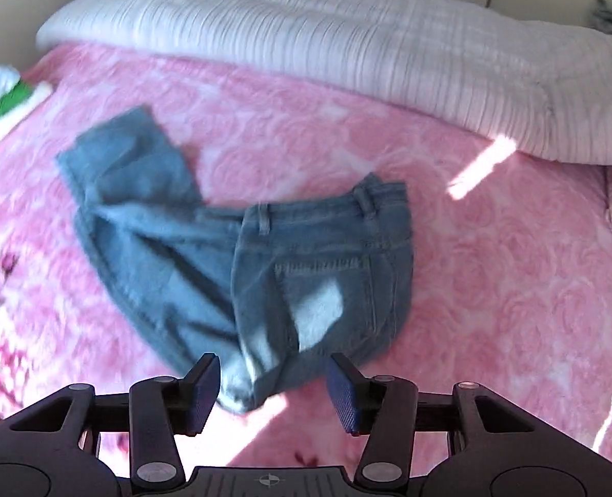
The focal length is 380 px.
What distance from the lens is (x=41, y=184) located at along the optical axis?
1.781 feet

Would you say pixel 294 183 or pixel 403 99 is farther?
pixel 403 99

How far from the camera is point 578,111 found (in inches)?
21.66

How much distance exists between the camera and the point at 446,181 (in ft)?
1.887

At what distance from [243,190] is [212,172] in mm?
63

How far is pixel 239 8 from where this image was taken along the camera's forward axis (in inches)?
27.57

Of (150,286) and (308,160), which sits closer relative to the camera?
(150,286)

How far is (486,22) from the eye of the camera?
749 millimetres

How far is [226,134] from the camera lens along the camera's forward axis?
2.008 feet

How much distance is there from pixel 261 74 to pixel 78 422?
0.755 m

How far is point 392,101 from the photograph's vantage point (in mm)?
673

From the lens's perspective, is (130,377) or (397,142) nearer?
(130,377)

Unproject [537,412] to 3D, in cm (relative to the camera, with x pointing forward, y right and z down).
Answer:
(37.8, 29.0, 19.2)

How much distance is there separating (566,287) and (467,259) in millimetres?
174

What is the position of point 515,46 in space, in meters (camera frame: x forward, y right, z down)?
(0.690, 0.485, -0.460)

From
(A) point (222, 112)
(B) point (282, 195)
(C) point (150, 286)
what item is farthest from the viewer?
(A) point (222, 112)

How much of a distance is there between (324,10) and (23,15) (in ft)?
5.340

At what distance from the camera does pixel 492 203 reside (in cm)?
55.7

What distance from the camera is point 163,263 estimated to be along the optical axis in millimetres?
441

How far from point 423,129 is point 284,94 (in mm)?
261

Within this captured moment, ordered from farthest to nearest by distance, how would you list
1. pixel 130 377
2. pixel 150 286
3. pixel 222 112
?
pixel 222 112, pixel 150 286, pixel 130 377

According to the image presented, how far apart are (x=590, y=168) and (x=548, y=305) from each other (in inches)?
15.40

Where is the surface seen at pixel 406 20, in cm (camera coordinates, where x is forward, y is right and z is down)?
(71.4, 22.8, -49.9)
